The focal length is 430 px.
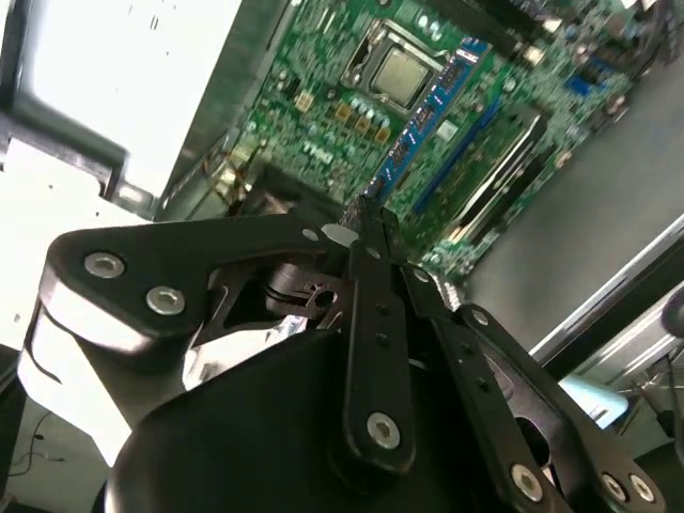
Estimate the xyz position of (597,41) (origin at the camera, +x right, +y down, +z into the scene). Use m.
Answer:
(0.186, -0.153, 0.303)

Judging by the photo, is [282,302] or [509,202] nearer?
[282,302]

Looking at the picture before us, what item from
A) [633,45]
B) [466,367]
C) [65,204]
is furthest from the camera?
[633,45]

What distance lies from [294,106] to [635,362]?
46.9 centimetres

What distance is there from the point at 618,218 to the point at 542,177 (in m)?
0.09

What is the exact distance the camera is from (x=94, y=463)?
1809mm

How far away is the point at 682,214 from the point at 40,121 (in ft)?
1.08

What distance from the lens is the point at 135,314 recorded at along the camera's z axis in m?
0.07

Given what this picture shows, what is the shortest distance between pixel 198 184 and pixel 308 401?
0.769ft

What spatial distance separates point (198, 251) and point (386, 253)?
0.06m

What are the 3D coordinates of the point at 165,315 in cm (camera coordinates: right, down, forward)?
(-3.0, 1.1, 7.1)

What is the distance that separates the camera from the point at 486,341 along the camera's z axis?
0.376 ft

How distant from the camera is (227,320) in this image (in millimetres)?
105

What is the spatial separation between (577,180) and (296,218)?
293mm

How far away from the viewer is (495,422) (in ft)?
0.26

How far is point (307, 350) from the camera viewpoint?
8.5cm

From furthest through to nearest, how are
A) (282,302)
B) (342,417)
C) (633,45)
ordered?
(633,45), (282,302), (342,417)

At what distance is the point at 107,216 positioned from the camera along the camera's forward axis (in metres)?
0.22

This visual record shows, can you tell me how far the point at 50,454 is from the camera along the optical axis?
1.76m

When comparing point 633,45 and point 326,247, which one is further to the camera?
point 633,45

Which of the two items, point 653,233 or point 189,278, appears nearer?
point 189,278

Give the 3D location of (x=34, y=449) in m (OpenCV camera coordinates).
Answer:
(-1.275, 0.818, 1.744)

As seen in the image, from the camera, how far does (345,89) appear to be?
1.075 feet
